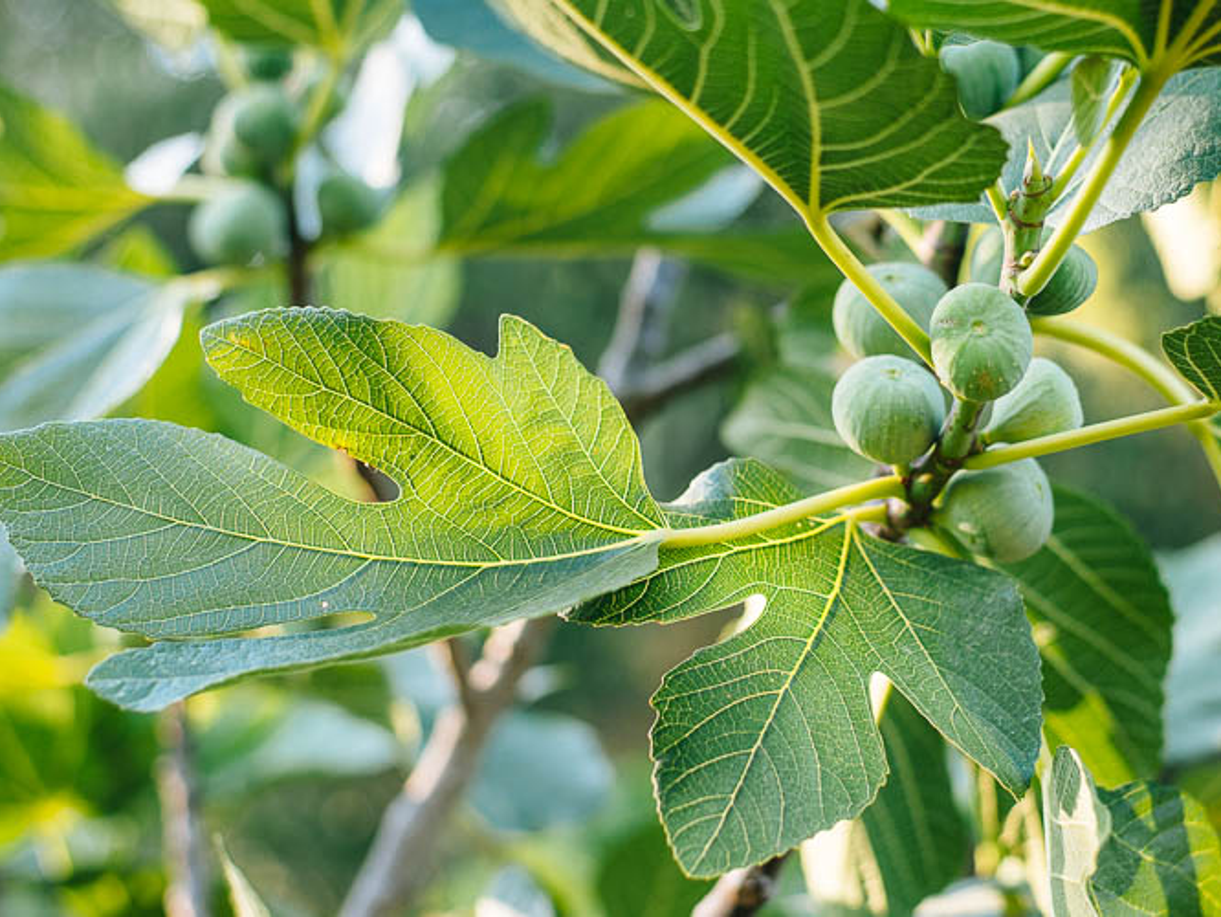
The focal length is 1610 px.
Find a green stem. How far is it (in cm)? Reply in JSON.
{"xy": [1093, 433], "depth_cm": 46.4}
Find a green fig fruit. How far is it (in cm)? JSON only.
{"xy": [979, 342], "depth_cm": 43.7}
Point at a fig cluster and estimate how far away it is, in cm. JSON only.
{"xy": [961, 391], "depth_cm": 44.3}
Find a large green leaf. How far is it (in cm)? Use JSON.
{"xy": [310, 545], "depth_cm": 44.6}
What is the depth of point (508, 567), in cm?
45.1
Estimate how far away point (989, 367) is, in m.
0.44
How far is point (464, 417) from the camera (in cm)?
44.7
